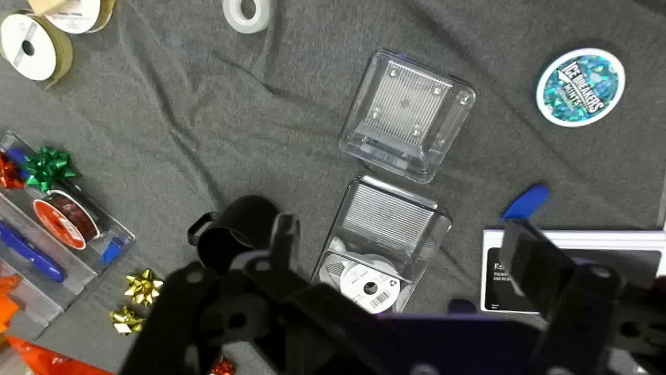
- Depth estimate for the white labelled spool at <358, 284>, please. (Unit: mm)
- 552 millimeters
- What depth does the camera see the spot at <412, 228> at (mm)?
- 518 millimeters
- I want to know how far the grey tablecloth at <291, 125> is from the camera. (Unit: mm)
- 493 millimeters
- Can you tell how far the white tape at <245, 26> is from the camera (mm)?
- 439 millimeters
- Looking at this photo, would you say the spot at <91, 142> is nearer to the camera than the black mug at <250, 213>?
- no
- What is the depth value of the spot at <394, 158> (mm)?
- 407 millimeters
